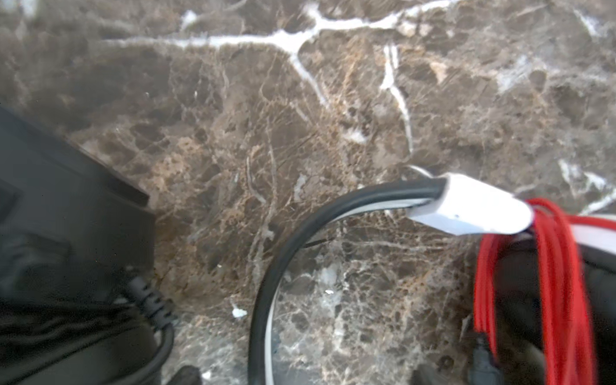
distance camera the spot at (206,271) Looks like 14.8 centimetres.
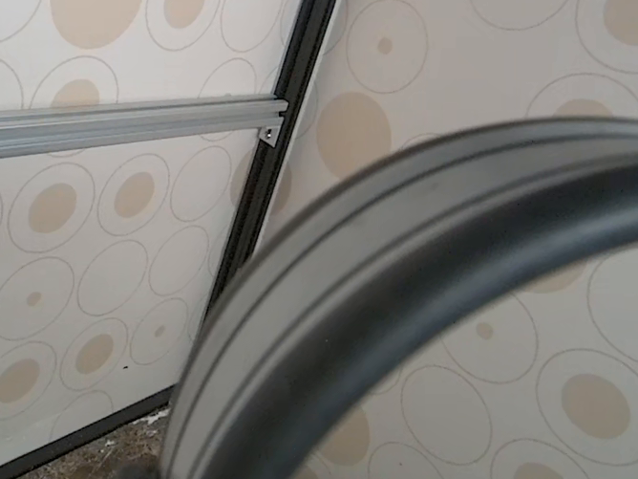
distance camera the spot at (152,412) Looks like 92.5 centimetres.
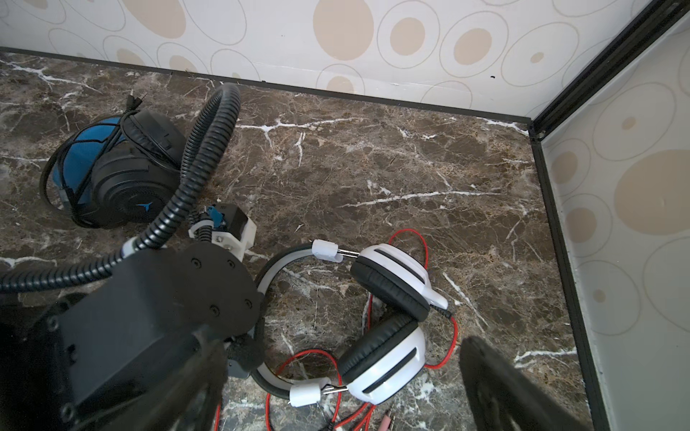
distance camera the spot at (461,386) Looks like 30.3 centimetres.
